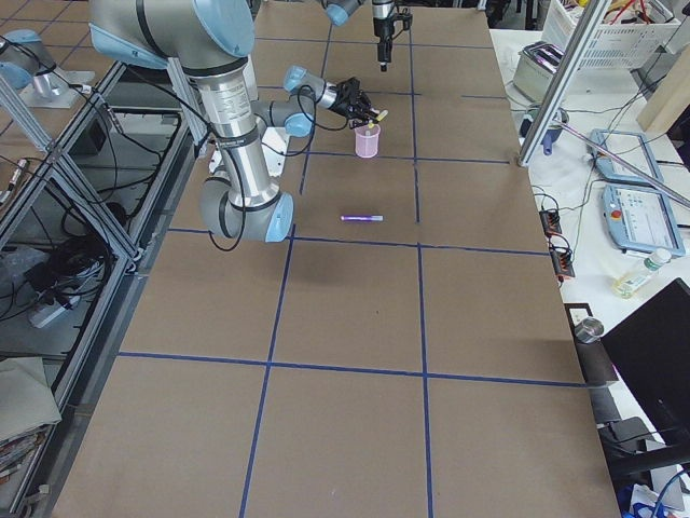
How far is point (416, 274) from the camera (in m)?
1.180
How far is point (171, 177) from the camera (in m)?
2.550
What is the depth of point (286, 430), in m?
0.934
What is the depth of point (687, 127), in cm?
178.7
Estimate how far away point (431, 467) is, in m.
0.889
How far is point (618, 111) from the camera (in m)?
1.776
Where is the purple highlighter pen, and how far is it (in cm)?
(346, 217), 129.3 cm
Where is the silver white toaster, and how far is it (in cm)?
(537, 64), 174.4 cm
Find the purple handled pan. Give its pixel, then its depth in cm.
(553, 134), 161.4 cm
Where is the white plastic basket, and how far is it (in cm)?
(628, 32), 183.6 cm
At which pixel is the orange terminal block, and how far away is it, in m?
(561, 258), 1.291 m
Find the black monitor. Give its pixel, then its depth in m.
(651, 346), 0.852 m
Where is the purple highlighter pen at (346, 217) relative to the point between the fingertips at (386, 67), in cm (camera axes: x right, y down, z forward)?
-15.2, 58.4, -20.9
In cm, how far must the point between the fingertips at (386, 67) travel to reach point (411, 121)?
22.4
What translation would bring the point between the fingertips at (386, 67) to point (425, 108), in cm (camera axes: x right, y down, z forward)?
17.6, 10.2, 14.6
